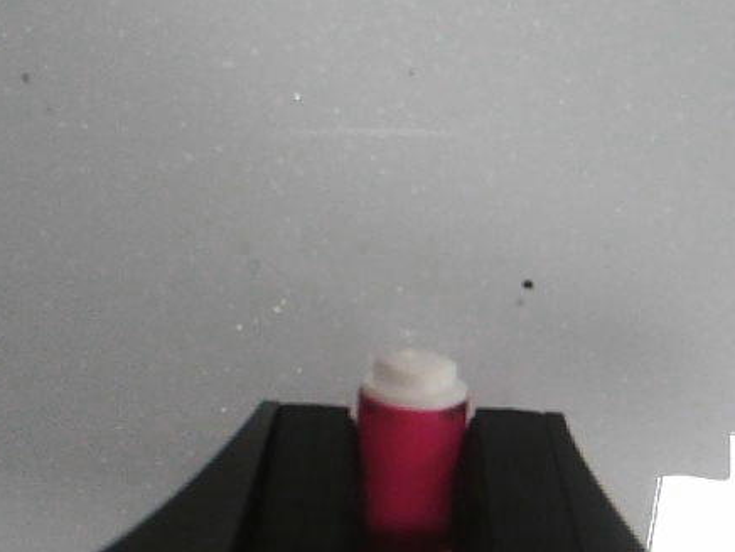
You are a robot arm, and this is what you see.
Given 20 centimeters, is the surface at [612, 223] nearer the camera than that? Reply YES or NO. YES.
Give the depth of the surface at [294, 453] relative to the camera. 9.9 centimeters.
Quick one: depth of the surface at [267, 343]? 12.9 centimeters.
Estimate how far from the lens the surface at [368, 43] is. 12.3 centimeters.
How far does the surface at [368, 43] sit from the surface at [307, 80]? 1.1 centimeters.
Range to the surface at [290, 80]? 12.4 centimeters.
What distance separates the surface at [612, 223] from the surface at [267, 343]? 5.6 centimeters.
